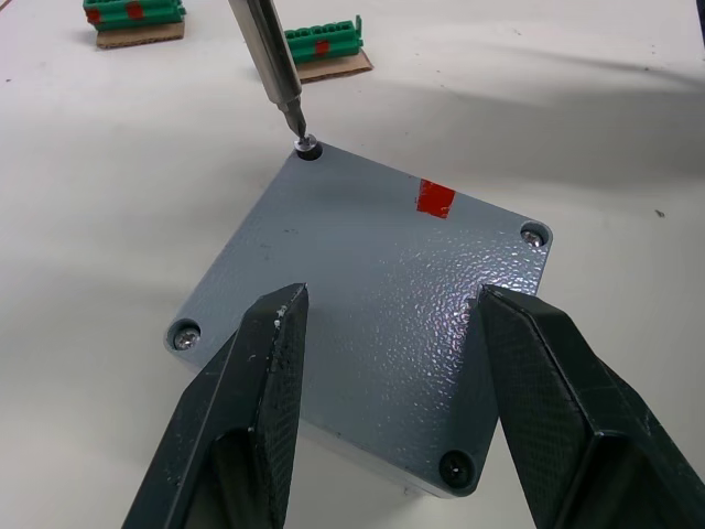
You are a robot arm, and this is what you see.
[request] Is the camera more than 10 centimeters away from the spot at pixel column 422, row 81? Yes or no?
[reply] Yes
[request] I want to know how far the flat grey lid @ column 364, row 254 is from the camera. (in cm) Leave out the unit.
[reply] 10.9
[request] what is distance of the spot at pixel column 561, row 89 to the camera
(in cm) Leave out the unit.
[reply] 21.7
[request] Looking at this photo, what's the depth of the spot at pixel column 468, row 313? (in cm) Leave out the unit.
[reply] 9.8
[request] If I'm looking through this camera, how far away is the spot at pixel column 621, row 216? (in cm) Leave out the unit.
[reply] 17.8
